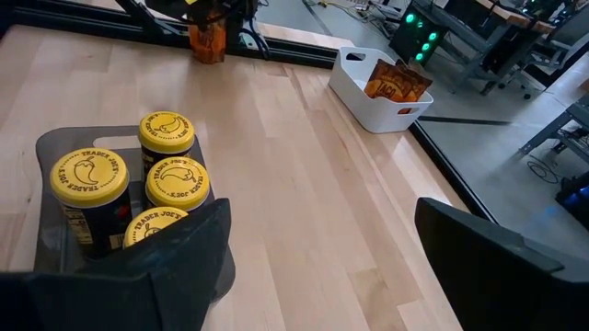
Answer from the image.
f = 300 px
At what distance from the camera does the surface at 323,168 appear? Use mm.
480 millimeters.

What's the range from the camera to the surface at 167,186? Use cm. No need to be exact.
24 centimeters.

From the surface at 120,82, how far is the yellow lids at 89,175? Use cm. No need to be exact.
31 centimeters.

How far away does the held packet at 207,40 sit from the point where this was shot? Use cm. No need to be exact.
55 centimeters.

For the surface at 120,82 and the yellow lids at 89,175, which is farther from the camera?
The surface at 120,82.

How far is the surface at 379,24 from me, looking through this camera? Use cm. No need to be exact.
454 centimeters.

